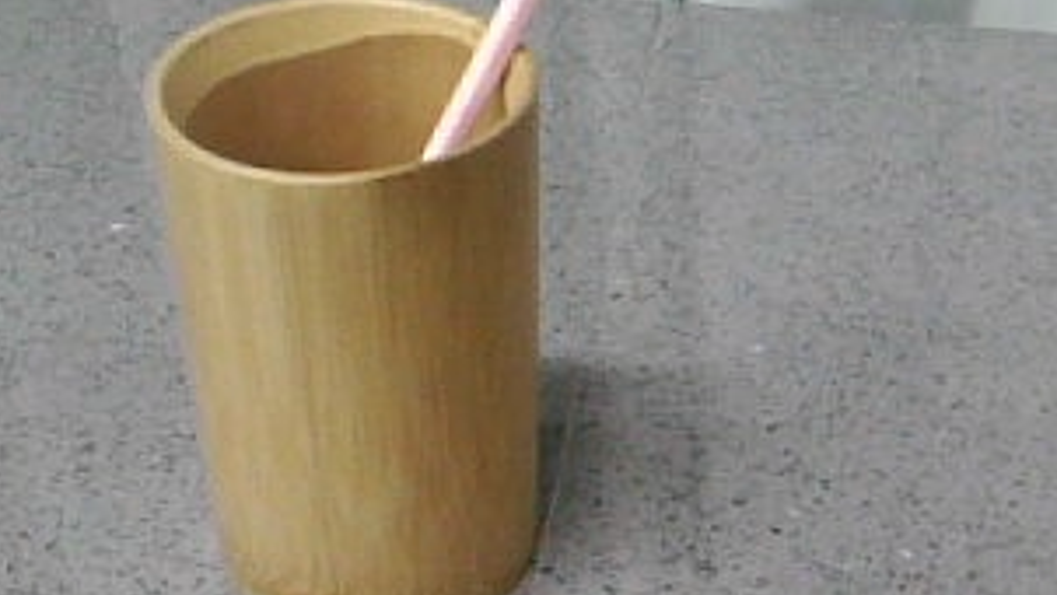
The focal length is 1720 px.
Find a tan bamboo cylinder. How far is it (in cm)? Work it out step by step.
Location: (351, 278)
Endpoints: (187, 320), (537, 320)
Size in the image = 537 - 187 = 350 px
Actual size ≈ 7.5 cm
Distance from the camera = focal length · actual size / size in the image = 1720 · 7.5 / 350 = 36.9 cm
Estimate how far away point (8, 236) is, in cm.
54.1
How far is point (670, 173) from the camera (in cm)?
58.8
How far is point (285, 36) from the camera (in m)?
0.384
